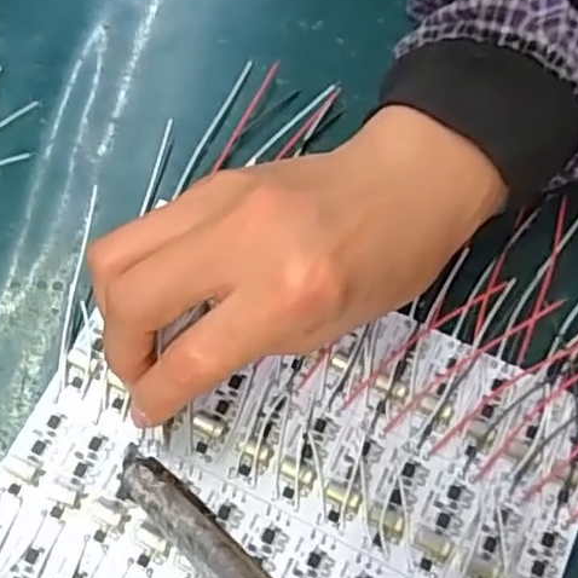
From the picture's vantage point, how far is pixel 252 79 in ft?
1.14

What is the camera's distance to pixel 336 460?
285 millimetres

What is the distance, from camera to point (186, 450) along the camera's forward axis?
0.28 meters

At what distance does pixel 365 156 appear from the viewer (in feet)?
0.89

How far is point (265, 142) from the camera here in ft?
1.08

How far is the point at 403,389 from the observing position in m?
0.30

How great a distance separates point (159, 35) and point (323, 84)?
7.7 cm

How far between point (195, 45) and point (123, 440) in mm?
184

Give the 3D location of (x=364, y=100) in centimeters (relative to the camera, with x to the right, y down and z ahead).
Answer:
(3.0, -8.2, 35.4)

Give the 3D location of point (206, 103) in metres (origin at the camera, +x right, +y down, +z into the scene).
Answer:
(-0.039, -0.081, 0.338)

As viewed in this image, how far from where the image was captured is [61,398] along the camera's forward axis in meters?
0.27

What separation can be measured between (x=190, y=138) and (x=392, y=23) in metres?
0.11

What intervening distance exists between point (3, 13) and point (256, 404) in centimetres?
21.6

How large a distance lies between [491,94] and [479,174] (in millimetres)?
28

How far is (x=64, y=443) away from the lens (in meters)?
0.27

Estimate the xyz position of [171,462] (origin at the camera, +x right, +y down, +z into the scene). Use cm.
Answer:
(-4.5, 6.5, 27.3)

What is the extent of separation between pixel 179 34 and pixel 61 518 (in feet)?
0.72

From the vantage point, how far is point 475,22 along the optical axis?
286mm
